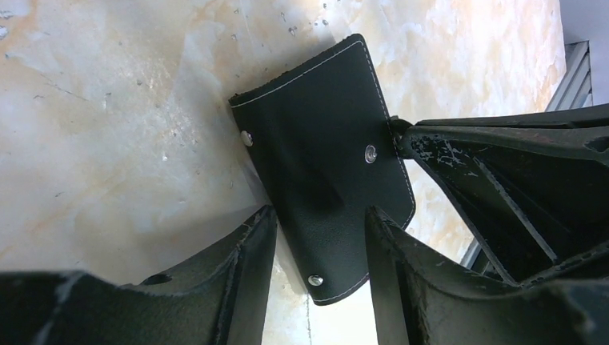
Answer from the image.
Question: Which sits closer to the camera, the point at (192, 231) or the point at (87, 43), in this frame?
Answer: The point at (87, 43).

Question: Depth ordering question: the point at (405, 222) in front of the point at (117, 67) relative to the camera? (Y/N)
Answer: N.

Question: In this picture, how far from the camera is the point at (438, 178)?
Answer: 0.156m.

